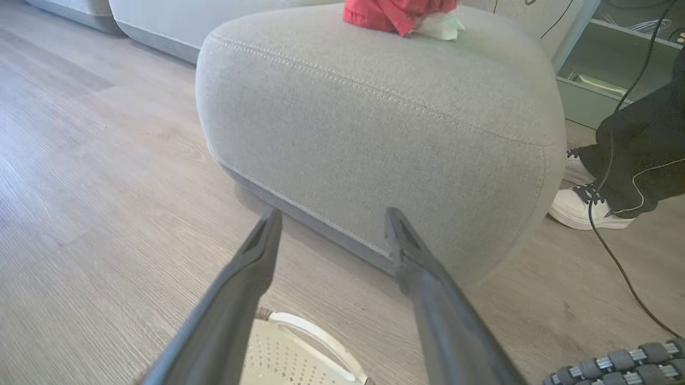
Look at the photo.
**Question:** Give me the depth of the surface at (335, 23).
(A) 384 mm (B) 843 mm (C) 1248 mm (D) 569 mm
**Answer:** A

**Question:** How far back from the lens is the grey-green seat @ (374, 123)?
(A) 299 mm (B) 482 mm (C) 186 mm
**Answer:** A

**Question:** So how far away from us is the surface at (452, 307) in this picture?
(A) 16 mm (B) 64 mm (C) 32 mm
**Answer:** B

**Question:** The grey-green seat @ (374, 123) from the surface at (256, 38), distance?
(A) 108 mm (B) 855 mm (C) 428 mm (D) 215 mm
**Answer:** D

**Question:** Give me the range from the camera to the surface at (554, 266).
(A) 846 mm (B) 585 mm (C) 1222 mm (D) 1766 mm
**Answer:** B

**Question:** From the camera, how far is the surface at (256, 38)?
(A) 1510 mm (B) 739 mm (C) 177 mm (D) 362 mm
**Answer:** D

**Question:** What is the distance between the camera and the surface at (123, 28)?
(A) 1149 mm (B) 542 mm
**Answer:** A

